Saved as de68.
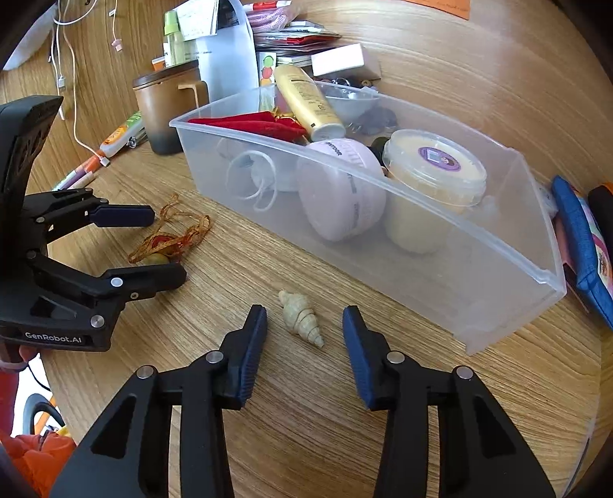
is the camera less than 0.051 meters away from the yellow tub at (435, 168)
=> no
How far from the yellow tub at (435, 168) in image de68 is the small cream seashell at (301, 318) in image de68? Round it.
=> 0.11 meters
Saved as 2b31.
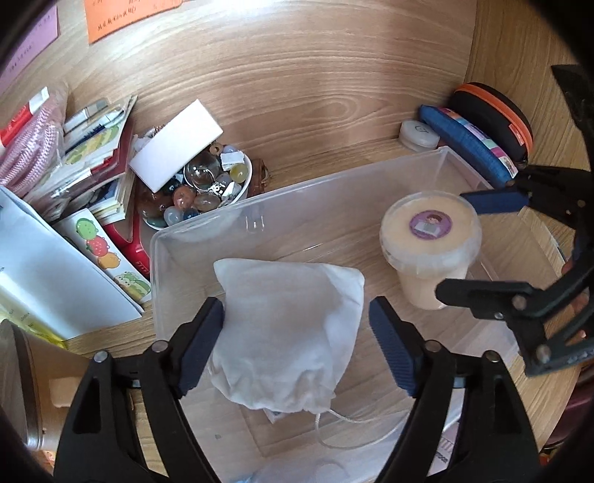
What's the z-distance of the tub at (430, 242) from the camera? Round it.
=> 0.12 meters
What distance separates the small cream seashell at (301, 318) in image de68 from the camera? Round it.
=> 0.12 meters
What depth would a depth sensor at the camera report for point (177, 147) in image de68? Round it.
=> 0.25 meters
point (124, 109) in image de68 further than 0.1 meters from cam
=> yes
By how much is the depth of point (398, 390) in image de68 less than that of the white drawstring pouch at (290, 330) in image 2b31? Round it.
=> 0.06 meters
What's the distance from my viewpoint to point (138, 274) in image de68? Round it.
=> 0.11 meters
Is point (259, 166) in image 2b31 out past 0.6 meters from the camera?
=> no
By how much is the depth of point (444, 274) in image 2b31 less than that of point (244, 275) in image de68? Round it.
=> 0.04 meters
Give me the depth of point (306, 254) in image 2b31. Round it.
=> 0.20 meters
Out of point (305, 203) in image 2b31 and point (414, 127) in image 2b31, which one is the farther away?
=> point (414, 127) in image 2b31
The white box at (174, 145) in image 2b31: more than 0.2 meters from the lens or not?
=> no
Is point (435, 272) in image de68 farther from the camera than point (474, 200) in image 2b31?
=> no
